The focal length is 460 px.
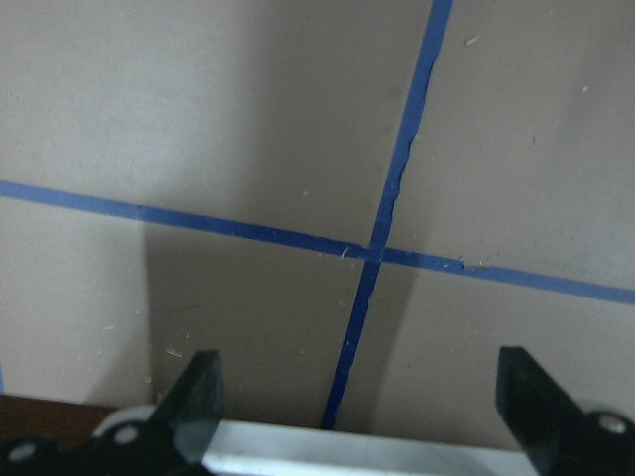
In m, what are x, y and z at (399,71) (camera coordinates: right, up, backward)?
(0.038, 0.084, -0.237)

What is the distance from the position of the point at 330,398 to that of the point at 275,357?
0.052 meters

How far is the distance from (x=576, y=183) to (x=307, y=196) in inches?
5.97

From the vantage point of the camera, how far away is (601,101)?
0.790 ft

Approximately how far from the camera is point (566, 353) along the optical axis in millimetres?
309

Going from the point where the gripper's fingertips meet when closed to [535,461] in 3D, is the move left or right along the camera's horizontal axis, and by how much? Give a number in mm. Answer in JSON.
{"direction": "right", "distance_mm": 41}

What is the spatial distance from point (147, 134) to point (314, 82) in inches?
3.74

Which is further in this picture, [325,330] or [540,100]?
[325,330]

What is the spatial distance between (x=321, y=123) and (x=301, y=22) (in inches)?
1.98

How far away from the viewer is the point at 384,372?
0.319 m

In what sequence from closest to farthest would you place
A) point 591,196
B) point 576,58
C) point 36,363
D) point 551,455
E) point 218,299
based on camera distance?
point 551,455 < point 576,58 < point 591,196 < point 218,299 < point 36,363

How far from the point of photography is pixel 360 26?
228 millimetres

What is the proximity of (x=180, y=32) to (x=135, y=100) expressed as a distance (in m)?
0.043

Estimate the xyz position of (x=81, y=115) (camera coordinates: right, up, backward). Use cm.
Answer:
(-13.1, 6.5, -24.9)

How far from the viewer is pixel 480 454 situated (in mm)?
209

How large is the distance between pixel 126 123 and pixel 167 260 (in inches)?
3.31

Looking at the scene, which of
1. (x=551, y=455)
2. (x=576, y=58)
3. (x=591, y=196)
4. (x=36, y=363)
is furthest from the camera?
(x=36, y=363)

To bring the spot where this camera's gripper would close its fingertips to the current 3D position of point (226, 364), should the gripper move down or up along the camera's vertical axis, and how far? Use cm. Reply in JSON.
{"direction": "down", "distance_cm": 4.9}

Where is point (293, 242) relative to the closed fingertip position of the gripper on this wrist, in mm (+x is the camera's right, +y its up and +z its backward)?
(-31, 35, -119)

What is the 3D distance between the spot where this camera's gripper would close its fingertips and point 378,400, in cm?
18.9

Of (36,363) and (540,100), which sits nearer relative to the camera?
(540,100)

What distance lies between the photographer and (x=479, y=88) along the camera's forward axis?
23.9 cm

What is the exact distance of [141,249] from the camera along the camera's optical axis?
11.12 inches

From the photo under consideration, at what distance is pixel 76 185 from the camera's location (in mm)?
266

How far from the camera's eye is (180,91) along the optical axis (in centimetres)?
24.3

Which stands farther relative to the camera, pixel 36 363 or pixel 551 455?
pixel 36 363

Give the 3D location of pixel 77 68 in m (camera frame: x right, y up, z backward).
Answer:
(-0.128, 0.087, -0.239)
